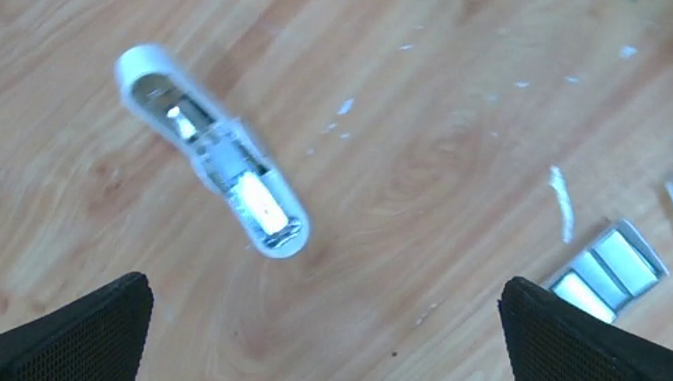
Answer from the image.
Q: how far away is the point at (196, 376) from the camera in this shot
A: The camera is 0.284 m from the point at (196, 376).
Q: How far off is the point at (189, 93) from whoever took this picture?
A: It's 0.232 m away.
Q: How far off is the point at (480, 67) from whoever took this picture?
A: I'd say 0.269 m.
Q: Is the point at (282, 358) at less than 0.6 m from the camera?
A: yep
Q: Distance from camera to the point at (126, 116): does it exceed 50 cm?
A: nope
